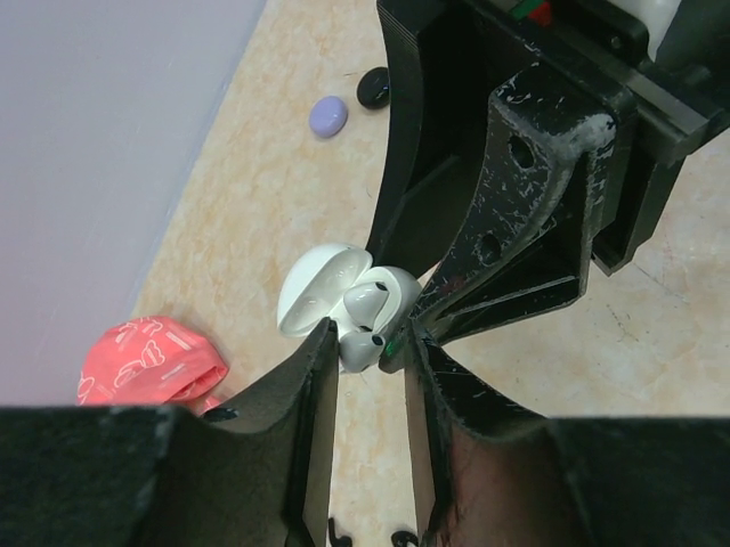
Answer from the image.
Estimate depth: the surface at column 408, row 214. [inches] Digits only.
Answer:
5.9
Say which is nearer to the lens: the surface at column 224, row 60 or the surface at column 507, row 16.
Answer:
surface at column 507, row 16
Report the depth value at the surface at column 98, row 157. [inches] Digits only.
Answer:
22.9
